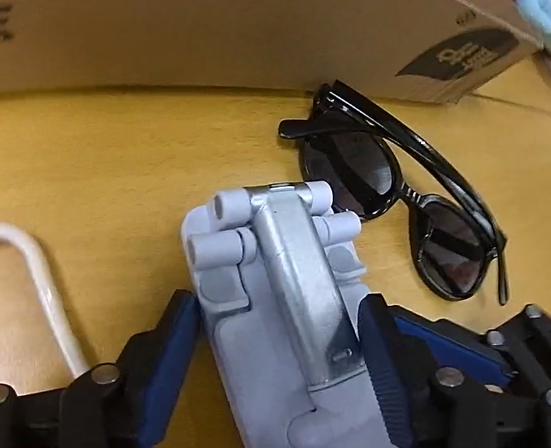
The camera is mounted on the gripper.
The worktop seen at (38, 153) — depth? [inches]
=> about 4.6 inches
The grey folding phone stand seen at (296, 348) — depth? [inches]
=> about 4.5 inches
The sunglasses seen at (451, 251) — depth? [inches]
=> about 7.3 inches
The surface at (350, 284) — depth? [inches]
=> about 5.5 inches
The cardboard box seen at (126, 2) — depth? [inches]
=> about 3.6 inches
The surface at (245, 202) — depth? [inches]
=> about 4.9 inches
